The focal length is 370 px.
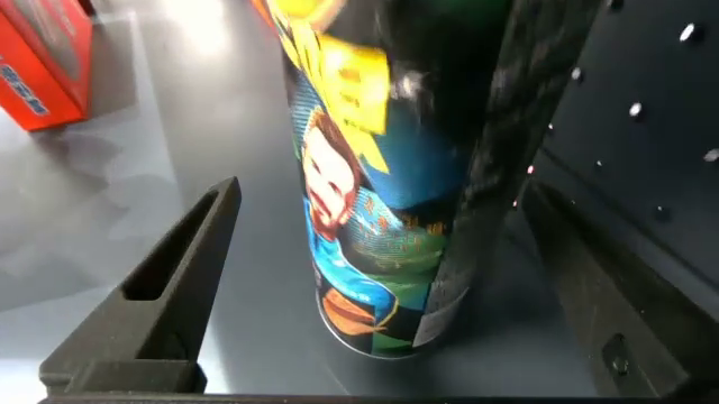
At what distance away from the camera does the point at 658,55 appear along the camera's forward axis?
0.108 meters

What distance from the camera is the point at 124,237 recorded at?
215mm

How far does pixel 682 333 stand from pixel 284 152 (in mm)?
231

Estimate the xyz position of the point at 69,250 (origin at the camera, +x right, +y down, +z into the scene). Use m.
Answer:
(-0.167, 0.029, 0.210)

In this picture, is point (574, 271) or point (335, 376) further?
point (335, 376)

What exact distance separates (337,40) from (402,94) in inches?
0.54

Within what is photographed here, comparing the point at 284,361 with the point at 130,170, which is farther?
the point at 130,170

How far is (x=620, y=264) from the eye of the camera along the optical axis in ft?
0.271

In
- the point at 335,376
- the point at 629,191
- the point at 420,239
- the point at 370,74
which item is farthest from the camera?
the point at 335,376

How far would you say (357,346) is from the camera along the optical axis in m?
0.153

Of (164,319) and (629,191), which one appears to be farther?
(629,191)

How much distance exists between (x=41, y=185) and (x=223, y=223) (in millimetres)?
221

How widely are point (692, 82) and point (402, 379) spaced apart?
151mm

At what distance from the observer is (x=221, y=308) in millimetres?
187

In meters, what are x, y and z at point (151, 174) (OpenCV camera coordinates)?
(-0.140, -0.018, 0.248)

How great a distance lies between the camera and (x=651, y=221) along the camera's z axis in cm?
12.8

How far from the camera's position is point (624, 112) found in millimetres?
122

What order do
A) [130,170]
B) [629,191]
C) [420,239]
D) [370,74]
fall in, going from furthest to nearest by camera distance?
[130,170] > [629,191] > [420,239] > [370,74]

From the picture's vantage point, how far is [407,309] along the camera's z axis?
11.7 cm

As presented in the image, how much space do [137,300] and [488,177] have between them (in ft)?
0.248

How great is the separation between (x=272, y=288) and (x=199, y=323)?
107 mm

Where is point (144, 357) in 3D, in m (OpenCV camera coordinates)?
(-0.038, 0.028, 0.065)

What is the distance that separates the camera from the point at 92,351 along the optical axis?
2.53 inches
